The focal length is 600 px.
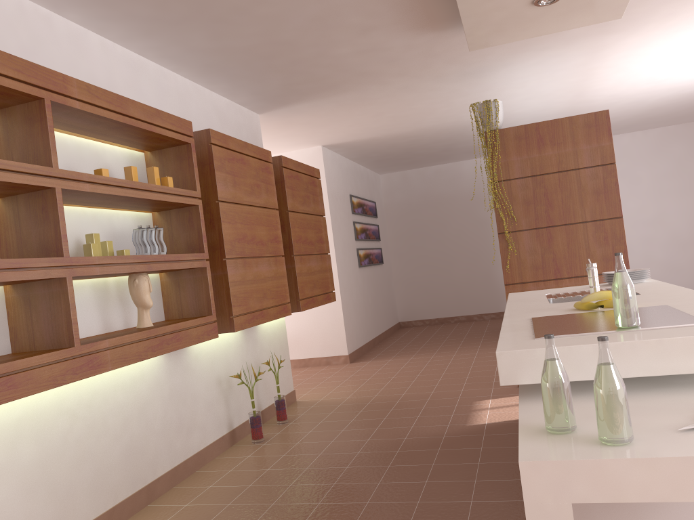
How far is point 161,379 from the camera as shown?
3.37 meters

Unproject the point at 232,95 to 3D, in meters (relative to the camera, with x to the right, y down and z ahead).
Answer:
(-0.87, -1.25, 4.56)

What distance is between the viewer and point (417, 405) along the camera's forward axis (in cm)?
449

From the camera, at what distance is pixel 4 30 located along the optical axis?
2.60 m

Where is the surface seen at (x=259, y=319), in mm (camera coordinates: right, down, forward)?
(-559, 378, 3826)

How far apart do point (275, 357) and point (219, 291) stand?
1.51 meters

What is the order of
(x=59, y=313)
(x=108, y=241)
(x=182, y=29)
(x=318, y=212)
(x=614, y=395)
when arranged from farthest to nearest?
(x=318, y=212), (x=182, y=29), (x=108, y=241), (x=59, y=313), (x=614, y=395)

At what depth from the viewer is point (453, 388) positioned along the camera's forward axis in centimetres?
491

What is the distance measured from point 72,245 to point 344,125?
3.72 m

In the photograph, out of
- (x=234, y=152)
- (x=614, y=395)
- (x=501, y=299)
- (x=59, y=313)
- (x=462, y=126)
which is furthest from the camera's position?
(x=501, y=299)

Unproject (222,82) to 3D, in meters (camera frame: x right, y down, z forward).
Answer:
(-0.88, -1.25, 4.24)

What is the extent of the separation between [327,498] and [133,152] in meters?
2.07

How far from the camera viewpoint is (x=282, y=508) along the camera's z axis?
2.84m

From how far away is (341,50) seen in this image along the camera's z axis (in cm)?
391

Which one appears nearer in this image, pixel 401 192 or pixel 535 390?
pixel 535 390

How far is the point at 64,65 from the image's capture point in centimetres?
294

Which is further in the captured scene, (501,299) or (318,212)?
(501,299)

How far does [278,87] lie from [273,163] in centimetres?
57

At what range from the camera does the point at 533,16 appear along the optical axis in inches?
133

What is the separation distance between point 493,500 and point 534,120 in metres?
5.28

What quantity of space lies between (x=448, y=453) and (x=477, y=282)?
6237 mm

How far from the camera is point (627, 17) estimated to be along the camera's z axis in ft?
13.0

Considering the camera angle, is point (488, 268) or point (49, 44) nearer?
point (49, 44)
